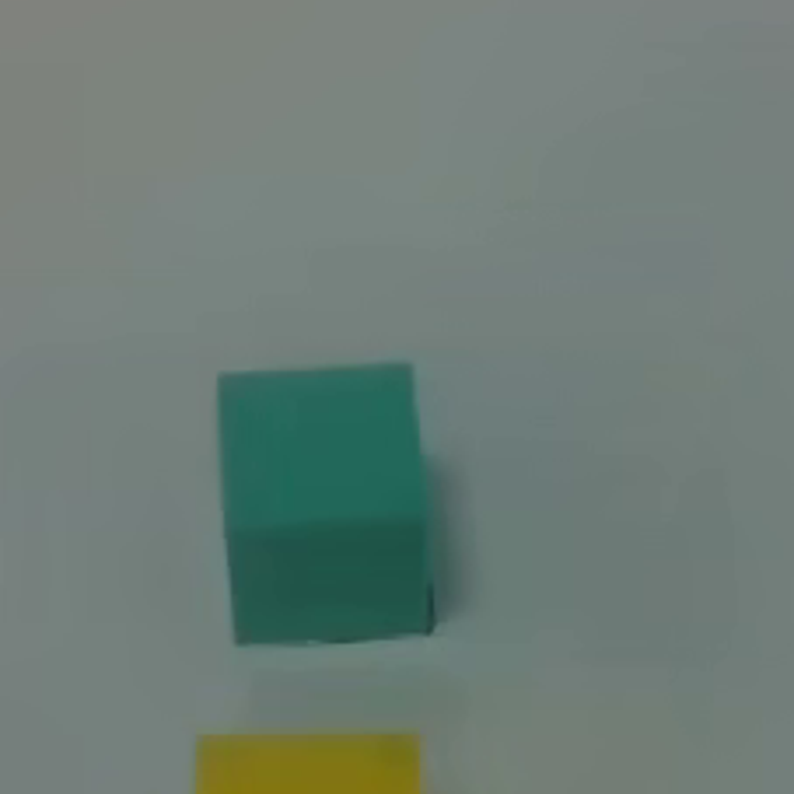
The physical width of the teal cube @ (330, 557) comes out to 4.0cm.
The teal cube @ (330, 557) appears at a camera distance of 42.0cm.
